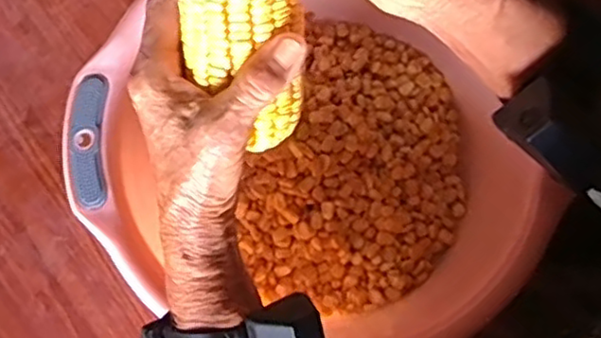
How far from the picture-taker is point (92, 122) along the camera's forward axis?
41.4cm

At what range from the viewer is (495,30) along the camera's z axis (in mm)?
330

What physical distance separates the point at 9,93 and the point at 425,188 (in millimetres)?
333

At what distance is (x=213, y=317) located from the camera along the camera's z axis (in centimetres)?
33.5

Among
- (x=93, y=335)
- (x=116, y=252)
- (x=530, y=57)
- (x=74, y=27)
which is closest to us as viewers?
(x=530, y=57)

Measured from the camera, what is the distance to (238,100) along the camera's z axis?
29.7 cm

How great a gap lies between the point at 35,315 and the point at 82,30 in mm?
228

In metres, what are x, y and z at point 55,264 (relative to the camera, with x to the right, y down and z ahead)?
(-0.184, 0.072, 0.490)

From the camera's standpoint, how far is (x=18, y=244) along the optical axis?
491mm

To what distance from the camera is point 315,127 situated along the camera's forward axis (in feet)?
1.558

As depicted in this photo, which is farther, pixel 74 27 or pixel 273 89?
pixel 74 27

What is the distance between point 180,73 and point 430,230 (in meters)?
0.239

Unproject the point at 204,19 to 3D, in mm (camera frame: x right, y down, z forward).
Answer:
(-43, -68, 296)

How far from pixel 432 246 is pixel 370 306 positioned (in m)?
0.063

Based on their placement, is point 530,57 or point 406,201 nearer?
point 530,57

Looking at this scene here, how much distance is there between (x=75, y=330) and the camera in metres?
0.480

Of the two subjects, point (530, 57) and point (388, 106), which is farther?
point (388, 106)

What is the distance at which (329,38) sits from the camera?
20.35 inches

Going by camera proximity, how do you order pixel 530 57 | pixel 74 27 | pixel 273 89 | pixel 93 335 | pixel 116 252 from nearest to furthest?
pixel 273 89 → pixel 530 57 → pixel 116 252 → pixel 93 335 → pixel 74 27

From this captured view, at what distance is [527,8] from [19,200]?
383 millimetres

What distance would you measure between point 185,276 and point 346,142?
0.611 feet

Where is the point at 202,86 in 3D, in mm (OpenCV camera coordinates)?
(-48, -40, 318)

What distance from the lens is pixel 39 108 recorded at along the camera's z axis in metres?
0.517
